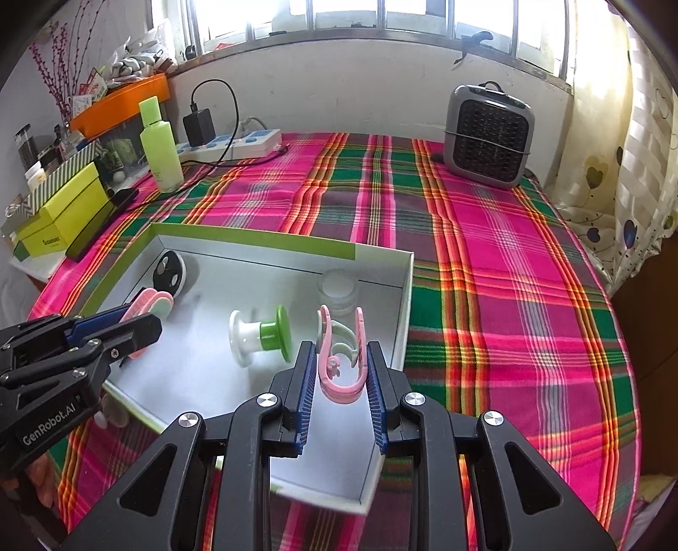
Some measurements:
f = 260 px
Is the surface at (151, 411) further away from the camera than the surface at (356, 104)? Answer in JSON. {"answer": false}
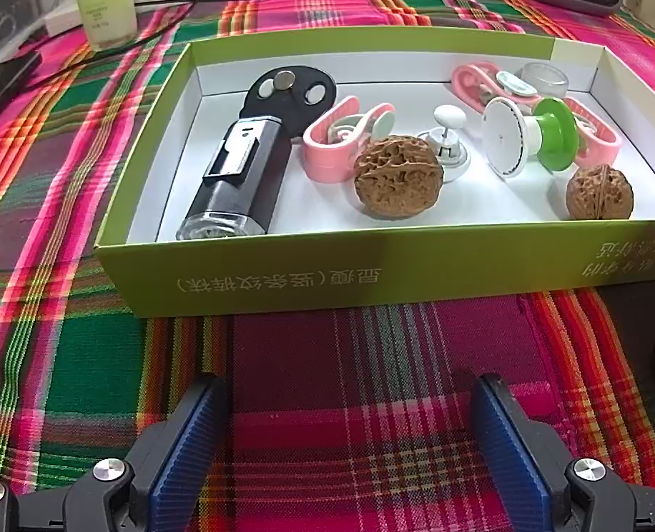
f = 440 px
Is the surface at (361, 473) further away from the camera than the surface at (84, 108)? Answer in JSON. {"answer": false}
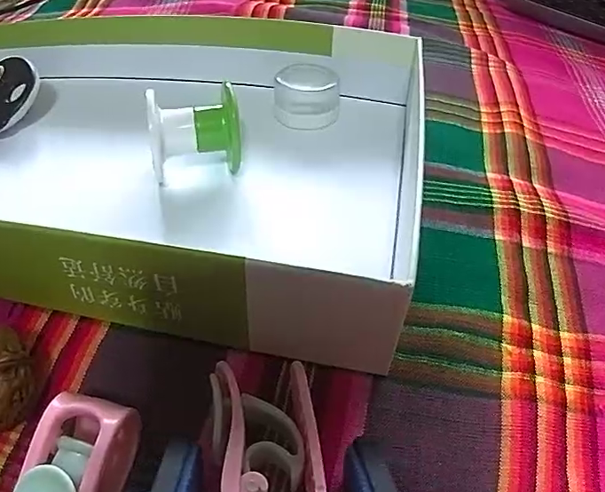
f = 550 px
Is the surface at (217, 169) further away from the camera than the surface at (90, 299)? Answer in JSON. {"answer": true}
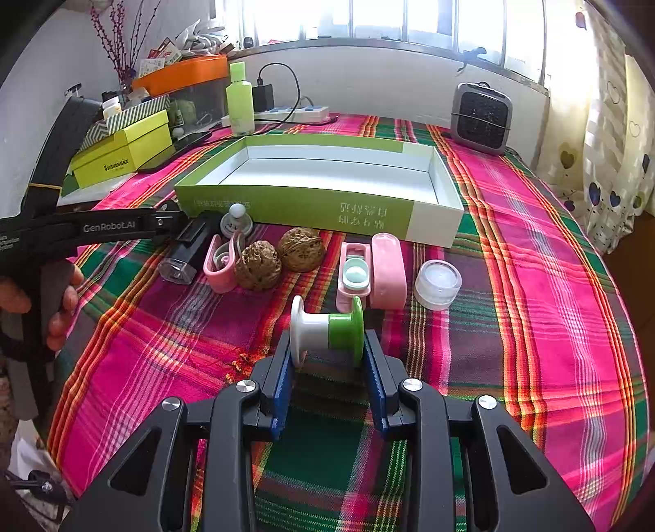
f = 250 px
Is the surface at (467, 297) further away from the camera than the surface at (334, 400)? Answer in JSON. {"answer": true}
